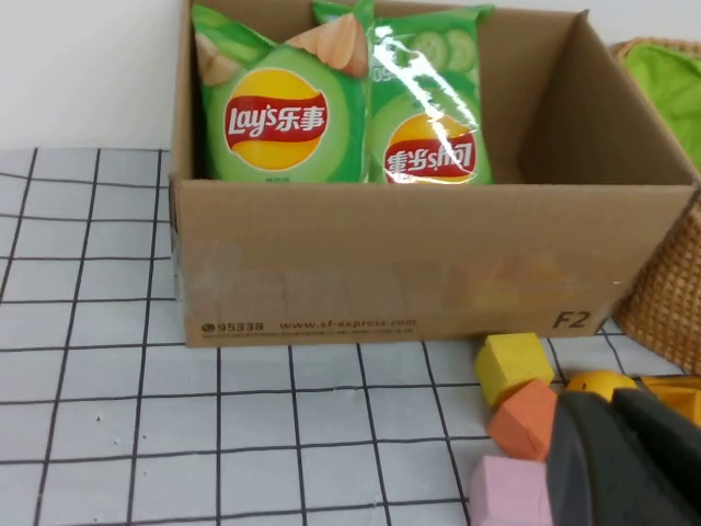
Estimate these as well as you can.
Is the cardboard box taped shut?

No, the box is open at the top.

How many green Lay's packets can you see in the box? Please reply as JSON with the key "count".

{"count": 2}

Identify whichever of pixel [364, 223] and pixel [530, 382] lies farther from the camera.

I'd go with pixel [530, 382].

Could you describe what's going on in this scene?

An open cardboard box holding green snack packets sits on a white surface with a black grid pattern. To the right are some small colourful objects in yellow, orange and pink, along with part of a woven basket with something bright green in it. A dark gripper part pokes in at the lower right corner.

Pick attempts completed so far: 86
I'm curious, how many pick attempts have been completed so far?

So far, 86 pick attempts have been completed.

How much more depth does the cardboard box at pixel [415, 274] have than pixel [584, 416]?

I'd say 33cm.

